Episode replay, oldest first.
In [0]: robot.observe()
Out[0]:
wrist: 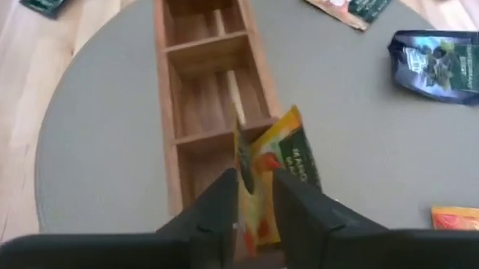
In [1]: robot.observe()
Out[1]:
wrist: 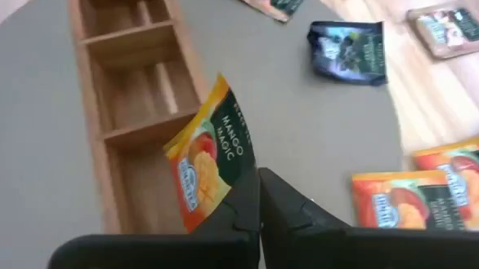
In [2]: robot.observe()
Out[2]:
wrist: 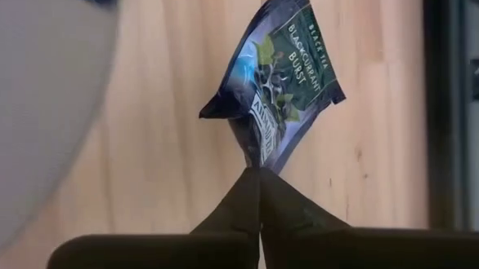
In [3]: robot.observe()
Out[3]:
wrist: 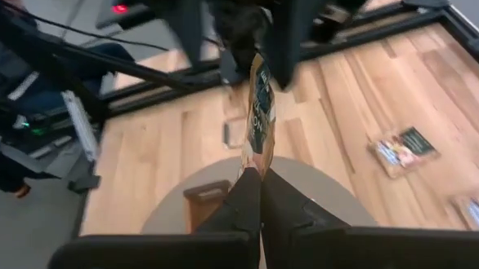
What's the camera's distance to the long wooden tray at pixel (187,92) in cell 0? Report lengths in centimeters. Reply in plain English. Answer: The camera depth at the long wooden tray at pixel (187,92) in cell 0 is 22.8 cm.
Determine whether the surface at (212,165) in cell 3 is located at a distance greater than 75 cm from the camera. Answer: No.
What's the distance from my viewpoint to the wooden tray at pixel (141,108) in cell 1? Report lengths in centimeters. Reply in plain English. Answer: The distance between the camera and the wooden tray at pixel (141,108) in cell 1 comes out to 21.0 cm.
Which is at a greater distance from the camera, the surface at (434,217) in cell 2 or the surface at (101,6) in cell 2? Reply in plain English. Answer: Out of the surface at (434,217) in cell 2 and the surface at (101,6) in cell 2, the one further from the camera is the surface at (434,217) in cell 2.
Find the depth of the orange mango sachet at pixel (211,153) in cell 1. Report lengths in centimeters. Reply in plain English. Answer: The orange mango sachet at pixel (211,153) in cell 1 lies at roughly 12.8 cm from the camera.
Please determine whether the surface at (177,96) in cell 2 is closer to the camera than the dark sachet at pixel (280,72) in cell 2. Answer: No.
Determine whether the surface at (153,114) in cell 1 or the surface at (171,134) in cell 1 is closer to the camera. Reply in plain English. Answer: Looking at the surface at (153,114) in cell 1 and the surface at (171,134) in cell 1, what sits nearer the lens is the surface at (171,134) in cell 1.
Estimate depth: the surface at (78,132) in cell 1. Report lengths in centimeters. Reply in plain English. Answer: The distance between the camera and the surface at (78,132) in cell 1 comes out to 20.6 cm.
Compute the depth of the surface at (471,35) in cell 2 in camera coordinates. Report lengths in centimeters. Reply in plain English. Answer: Relative to the camera, the surface at (471,35) in cell 2 sits at a depth of 19.7 cm.
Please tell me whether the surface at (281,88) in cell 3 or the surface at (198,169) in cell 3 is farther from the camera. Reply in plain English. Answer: Of the surface at (281,88) in cell 3 and the surface at (198,169) in cell 3, the one farther from the camera is the surface at (198,169) in cell 3.
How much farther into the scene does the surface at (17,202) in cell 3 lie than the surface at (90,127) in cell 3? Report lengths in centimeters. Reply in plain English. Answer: Along the optical axis, the surface at (17,202) in cell 3 lies beyond the surface at (90,127) in cell 3 by 103.3 cm.
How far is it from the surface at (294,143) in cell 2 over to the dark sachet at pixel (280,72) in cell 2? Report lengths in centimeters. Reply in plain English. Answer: The segment joining the surface at (294,143) in cell 2 and the dark sachet at pixel (280,72) in cell 2 has a length of 3.6 cm.
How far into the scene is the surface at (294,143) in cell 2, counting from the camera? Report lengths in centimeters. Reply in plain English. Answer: Looking through the camera, the surface at (294,143) in cell 2 is about 13.1 cm away.
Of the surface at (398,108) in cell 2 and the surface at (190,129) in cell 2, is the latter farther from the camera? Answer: No.
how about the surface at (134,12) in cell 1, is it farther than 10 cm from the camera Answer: Yes.
